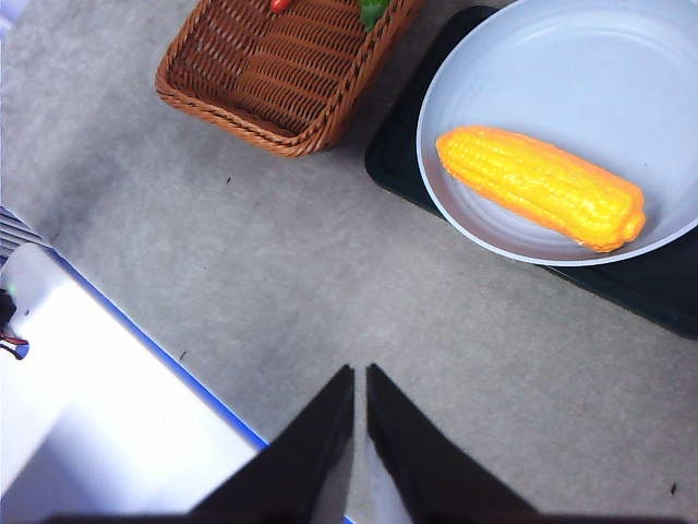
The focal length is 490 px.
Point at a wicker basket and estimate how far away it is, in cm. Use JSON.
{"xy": [277, 79], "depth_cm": 44.8}
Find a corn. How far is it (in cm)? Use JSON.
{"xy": [546, 185], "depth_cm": 28.8}
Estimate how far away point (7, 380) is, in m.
0.473
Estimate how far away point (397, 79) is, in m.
0.413
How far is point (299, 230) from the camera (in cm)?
40.3
